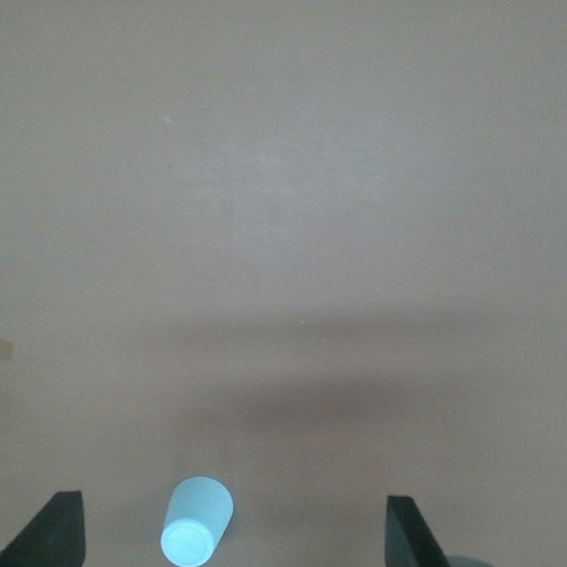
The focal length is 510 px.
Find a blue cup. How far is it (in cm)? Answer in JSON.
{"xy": [200, 505], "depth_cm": 56.5}
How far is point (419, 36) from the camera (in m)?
0.527
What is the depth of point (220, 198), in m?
0.561
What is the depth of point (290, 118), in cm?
54.5
